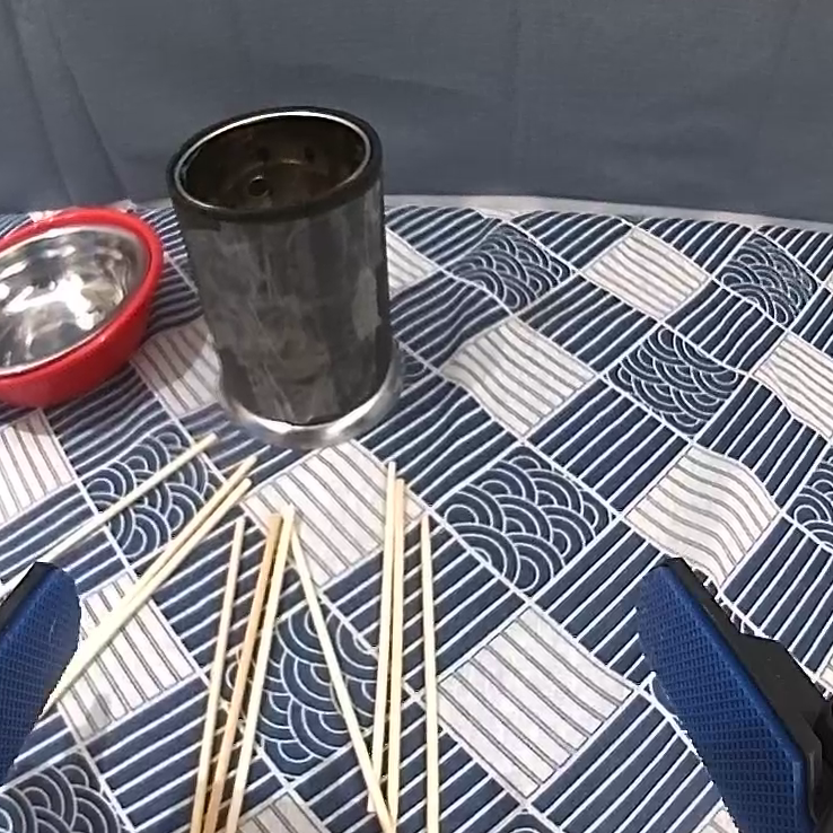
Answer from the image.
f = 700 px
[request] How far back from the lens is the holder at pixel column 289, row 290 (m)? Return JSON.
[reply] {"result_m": 0.328}
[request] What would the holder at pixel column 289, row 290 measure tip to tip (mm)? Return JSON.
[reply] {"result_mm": 195}
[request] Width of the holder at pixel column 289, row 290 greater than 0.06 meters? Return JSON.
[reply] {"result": true}
